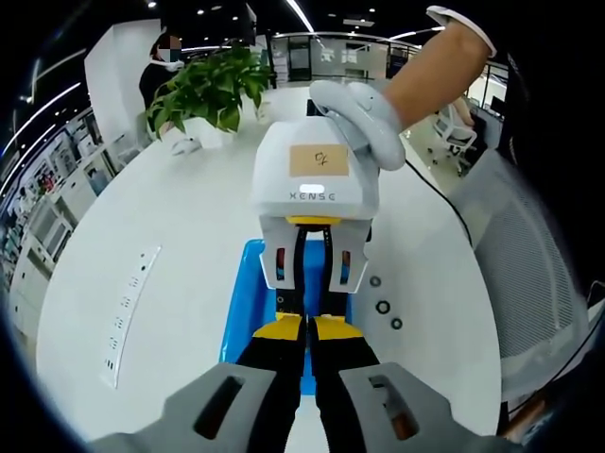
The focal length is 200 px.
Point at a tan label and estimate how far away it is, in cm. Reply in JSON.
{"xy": [309, 159], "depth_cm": 8.5}
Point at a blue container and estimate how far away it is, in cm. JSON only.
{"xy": [252, 309], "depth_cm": 22.0}
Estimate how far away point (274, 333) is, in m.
0.083
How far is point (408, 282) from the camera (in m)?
0.241
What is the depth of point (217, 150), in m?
0.550
